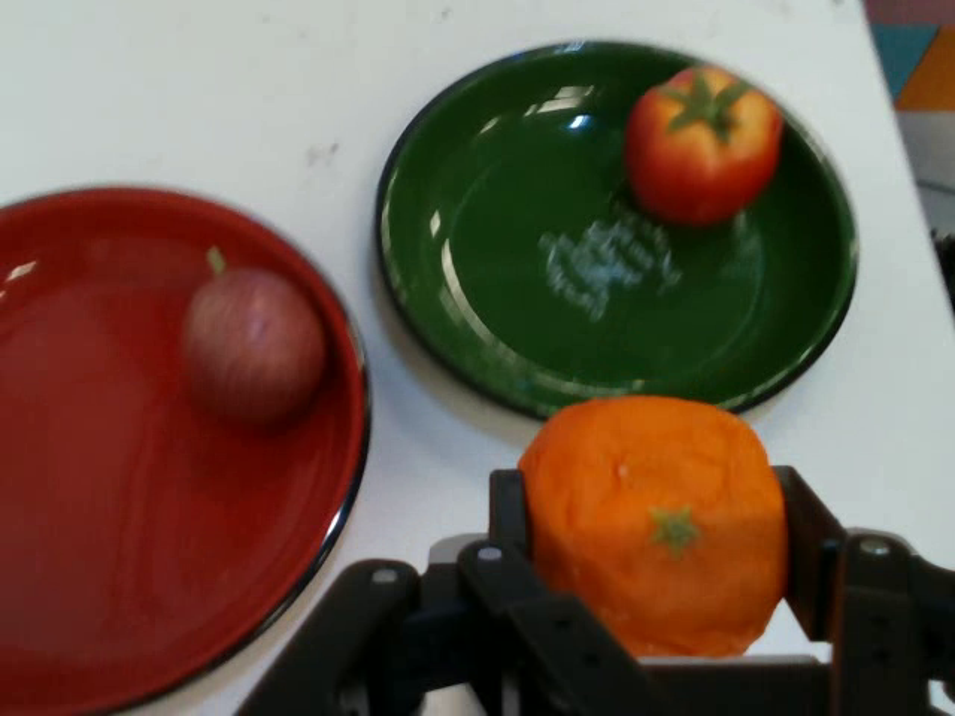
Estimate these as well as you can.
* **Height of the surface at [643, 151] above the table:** 4.7 centimeters
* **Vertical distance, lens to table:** 38.5 centimeters
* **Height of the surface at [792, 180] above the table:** 1.8 centimeters
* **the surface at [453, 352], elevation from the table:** 2.3 centimeters
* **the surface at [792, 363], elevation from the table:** 2.9 centimeters
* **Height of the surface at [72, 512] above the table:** 0.0 centimeters
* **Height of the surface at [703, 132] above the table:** 6.1 centimeters
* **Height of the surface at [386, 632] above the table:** 26.0 centimeters
